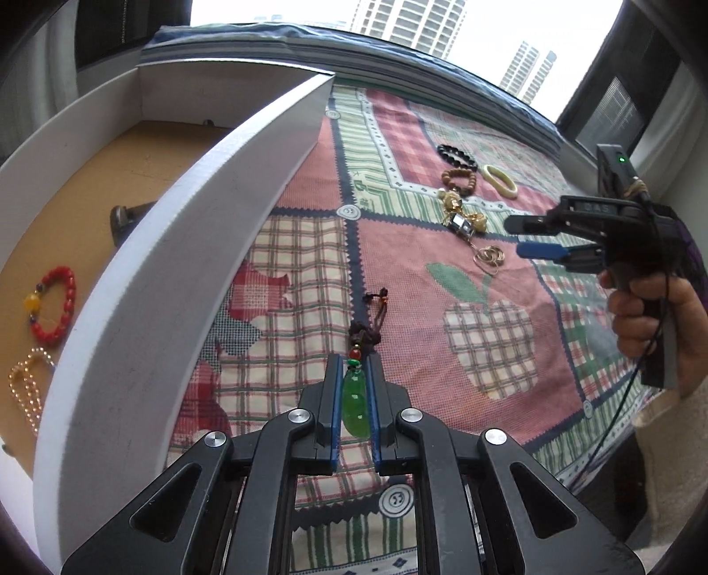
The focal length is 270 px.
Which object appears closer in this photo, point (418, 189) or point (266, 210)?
point (266, 210)

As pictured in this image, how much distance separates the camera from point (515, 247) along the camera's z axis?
303 mm

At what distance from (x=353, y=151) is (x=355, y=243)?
0.165m

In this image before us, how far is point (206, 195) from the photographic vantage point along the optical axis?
0.103 metres

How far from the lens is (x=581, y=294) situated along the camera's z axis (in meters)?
0.308

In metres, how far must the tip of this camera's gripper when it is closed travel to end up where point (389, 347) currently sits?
0.066

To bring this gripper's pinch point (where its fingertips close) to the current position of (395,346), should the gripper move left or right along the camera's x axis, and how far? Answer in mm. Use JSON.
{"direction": "right", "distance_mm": 32}

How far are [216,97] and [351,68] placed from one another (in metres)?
0.342

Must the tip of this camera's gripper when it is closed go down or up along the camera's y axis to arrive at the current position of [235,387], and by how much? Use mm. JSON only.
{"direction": "down", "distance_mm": 22}

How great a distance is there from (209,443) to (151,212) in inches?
3.39

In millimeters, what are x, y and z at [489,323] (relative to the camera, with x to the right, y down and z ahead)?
(125, 28, 226)

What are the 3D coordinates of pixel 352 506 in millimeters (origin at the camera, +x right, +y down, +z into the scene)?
(0, 119, 119)

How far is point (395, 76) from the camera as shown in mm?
463

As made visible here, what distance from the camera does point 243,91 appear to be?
0.246 metres

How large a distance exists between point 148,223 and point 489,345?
0.247 metres

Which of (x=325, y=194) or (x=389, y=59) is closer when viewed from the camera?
(x=325, y=194)

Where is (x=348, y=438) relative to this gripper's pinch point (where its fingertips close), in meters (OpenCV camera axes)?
(-0.002, 0.052, 0.016)

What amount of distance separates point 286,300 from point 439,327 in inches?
4.71

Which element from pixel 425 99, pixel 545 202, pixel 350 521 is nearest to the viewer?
pixel 350 521

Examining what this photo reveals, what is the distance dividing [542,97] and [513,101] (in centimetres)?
32.1

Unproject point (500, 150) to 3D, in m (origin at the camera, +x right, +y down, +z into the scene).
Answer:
(0.344, -0.329, 0.502)

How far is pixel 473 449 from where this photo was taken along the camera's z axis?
0.064m

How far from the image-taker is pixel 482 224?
0.291 metres

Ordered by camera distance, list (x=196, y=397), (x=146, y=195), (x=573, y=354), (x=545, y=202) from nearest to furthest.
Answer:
(x=196, y=397) → (x=146, y=195) → (x=573, y=354) → (x=545, y=202)

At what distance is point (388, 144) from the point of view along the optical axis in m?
0.354

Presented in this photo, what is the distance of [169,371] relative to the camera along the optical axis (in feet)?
0.371

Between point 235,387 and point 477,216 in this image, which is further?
point 477,216
